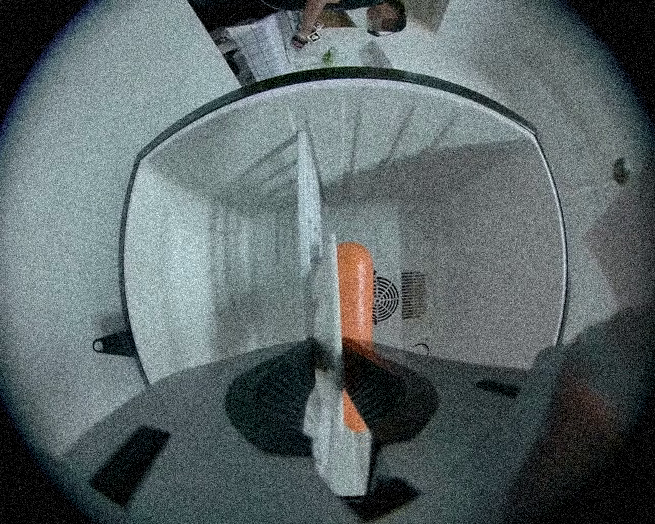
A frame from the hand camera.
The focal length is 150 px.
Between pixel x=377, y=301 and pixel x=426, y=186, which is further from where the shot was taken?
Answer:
Comparing pixel x=377, y=301 and pixel x=426, y=186, the more distant object is pixel x=377, y=301.
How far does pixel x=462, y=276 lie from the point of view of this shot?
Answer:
Relative to the camera, pixel x=462, y=276 sits at a depth of 19.5 cm.
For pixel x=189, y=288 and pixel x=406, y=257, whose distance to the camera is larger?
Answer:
Checking pixel x=189, y=288 against pixel x=406, y=257, the farther from the camera turns out to be pixel x=406, y=257.
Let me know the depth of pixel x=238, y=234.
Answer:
Measured from the camera, pixel x=238, y=234 is 26.1 cm away.
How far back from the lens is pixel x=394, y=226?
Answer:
The picture puts pixel x=394, y=226 at a depth of 26.0 cm.
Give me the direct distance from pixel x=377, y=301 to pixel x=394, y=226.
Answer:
The real-world distance between pixel x=377, y=301 and pixel x=394, y=226 is approximately 13.6 cm.
